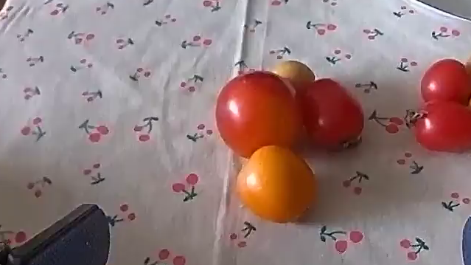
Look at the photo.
For the orange mandarin at 277,184, the width is 3 cm.
In camera coordinates, the orange mandarin at 277,184 has a depth of 23 cm.
